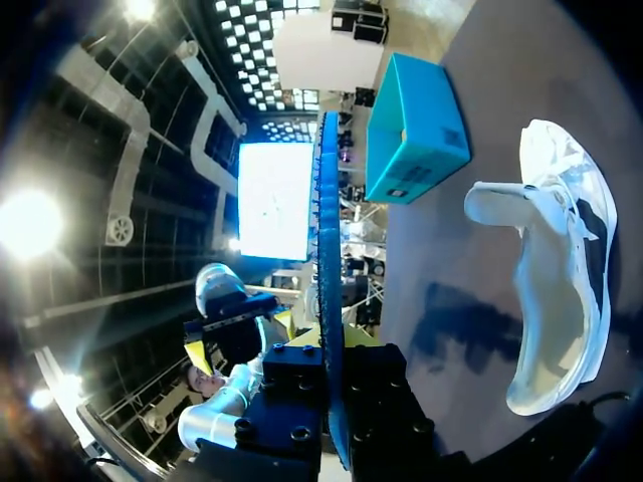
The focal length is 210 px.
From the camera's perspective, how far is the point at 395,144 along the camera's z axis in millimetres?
698

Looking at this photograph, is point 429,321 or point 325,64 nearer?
point 429,321

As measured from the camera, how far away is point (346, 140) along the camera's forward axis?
217.87 inches

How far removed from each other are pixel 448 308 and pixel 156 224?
4856 mm

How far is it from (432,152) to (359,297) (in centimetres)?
259.2

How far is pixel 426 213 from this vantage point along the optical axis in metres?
0.528

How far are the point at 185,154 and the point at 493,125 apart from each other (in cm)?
538.0

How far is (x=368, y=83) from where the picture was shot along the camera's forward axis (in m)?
4.539

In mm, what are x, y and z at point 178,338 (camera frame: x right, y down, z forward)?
(-3783, 2217, 3692)

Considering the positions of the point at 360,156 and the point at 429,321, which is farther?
the point at 360,156

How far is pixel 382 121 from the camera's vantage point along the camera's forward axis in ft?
2.101

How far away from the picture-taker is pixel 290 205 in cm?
172.7

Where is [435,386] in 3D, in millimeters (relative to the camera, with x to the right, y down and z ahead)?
(226, 315, 364)

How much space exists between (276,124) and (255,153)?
5.323 metres

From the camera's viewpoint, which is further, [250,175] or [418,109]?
[250,175]

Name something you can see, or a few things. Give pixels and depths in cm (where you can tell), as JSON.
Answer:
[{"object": "insole", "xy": [327, 292], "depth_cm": 5.7}, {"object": "shoe", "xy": [552, 292]}]

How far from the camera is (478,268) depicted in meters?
0.305

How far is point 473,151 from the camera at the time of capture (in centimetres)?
30.8
